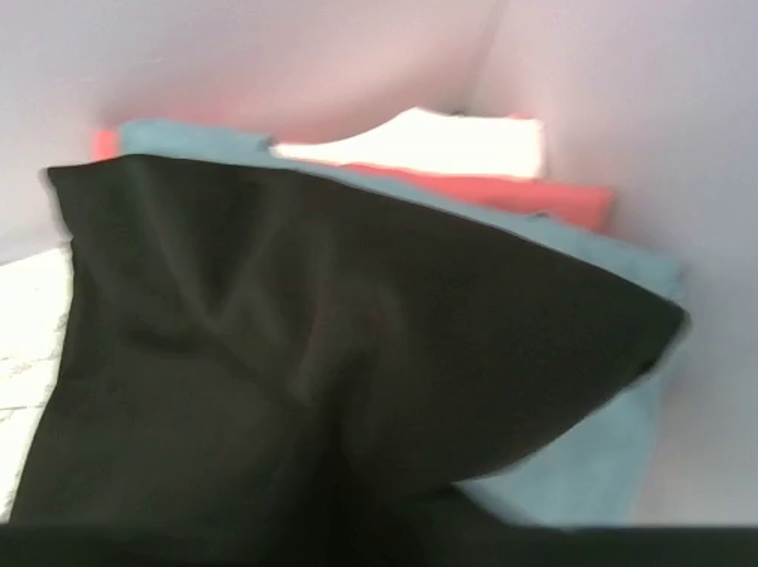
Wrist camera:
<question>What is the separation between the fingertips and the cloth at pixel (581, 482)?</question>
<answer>17.8cm</answer>
